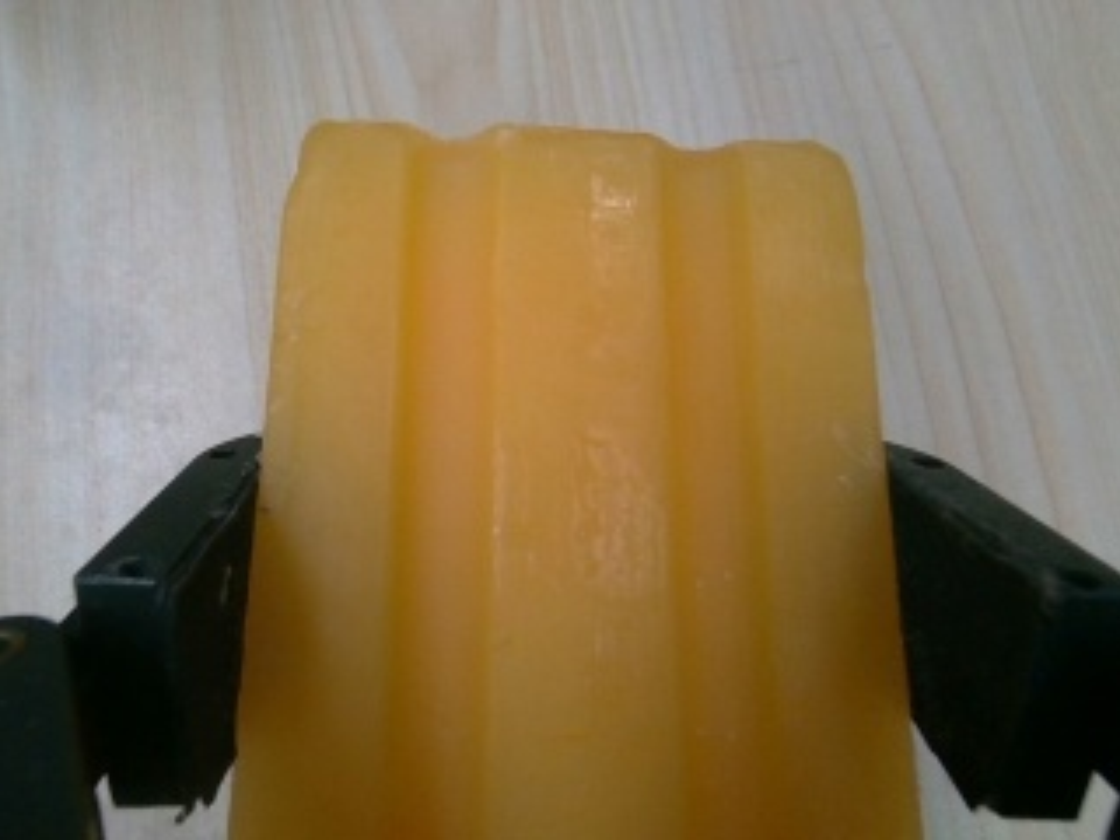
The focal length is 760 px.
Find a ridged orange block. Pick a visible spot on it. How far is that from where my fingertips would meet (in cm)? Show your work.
Where the fingertips would meet: at (545, 463), depth ≈ 11.2 cm
Ridged orange block: at (572, 652), depth ≈ 7.5 cm
Ahead = object depth − fingertip depth = 7.5 − 11.2 = -3.7 cm
Right of the fingertips ≈ 0.0 cm
Down from the fingertips ≈ 1.6 cm
Total distance = √(ahead² + right² + down²) = √((-3.7)² + 0.0² + 1.6²) = 4.0 cm
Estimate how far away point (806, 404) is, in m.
0.081
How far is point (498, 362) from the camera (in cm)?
8.2
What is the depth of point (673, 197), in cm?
8.8
